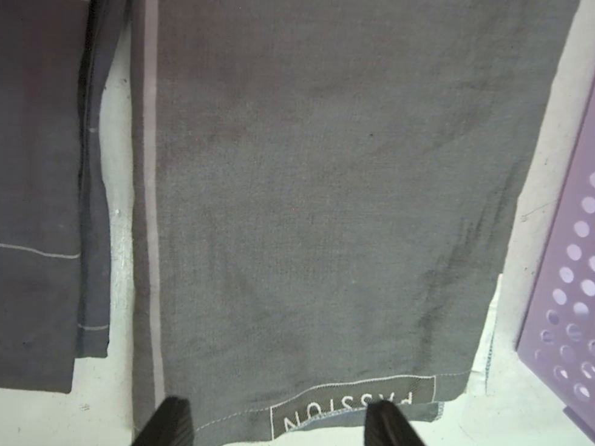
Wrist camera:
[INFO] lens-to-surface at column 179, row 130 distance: 0.17 m.
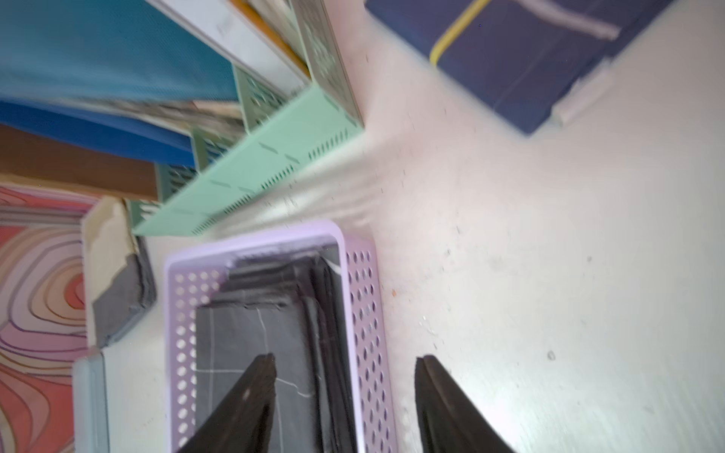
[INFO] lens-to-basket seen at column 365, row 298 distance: 0.23 m.
